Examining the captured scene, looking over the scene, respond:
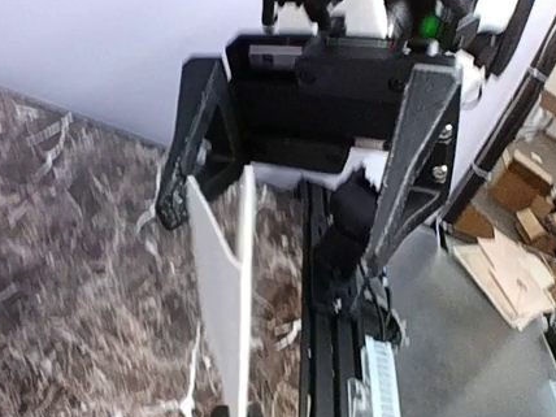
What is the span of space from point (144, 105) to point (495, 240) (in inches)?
30.49

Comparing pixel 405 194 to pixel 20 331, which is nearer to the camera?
pixel 405 194

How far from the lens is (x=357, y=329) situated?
54.9cm

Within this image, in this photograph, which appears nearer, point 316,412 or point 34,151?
point 316,412

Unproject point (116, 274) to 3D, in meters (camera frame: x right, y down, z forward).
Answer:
(-0.175, 0.074, 0.462)

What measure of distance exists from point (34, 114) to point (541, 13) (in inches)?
33.12

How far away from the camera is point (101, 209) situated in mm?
529

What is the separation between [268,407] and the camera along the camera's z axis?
0.412m

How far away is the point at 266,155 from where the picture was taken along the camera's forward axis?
0.227 metres

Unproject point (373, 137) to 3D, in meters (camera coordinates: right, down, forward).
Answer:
(0.045, -0.033, 0.207)

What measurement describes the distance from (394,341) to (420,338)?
5.0 cm

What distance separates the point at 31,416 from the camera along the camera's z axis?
0.991 ft

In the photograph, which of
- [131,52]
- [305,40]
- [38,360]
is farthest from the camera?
[131,52]

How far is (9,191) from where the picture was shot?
48.0cm

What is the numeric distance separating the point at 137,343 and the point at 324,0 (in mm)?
356

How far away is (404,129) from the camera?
6.32 inches

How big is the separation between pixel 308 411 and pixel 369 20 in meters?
0.372

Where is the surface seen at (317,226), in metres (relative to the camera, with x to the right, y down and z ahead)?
(0.061, 0.028, 0.684)

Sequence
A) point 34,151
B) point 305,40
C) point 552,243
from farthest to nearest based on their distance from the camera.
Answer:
point 552,243 > point 34,151 > point 305,40

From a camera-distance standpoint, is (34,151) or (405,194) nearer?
(405,194)

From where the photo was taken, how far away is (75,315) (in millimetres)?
399

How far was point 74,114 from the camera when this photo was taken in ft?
2.187

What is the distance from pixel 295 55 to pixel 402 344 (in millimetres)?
461
